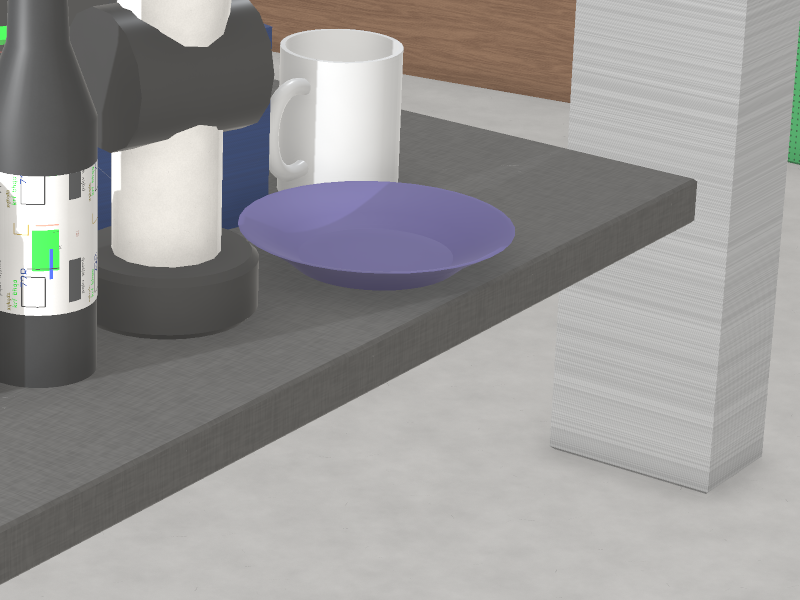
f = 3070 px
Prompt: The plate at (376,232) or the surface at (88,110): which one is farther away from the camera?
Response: plate at (376,232)

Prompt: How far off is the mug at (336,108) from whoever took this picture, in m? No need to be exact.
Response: 1.8

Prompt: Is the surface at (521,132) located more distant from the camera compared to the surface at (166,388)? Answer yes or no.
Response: yes

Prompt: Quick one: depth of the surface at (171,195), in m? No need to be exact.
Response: 1.6

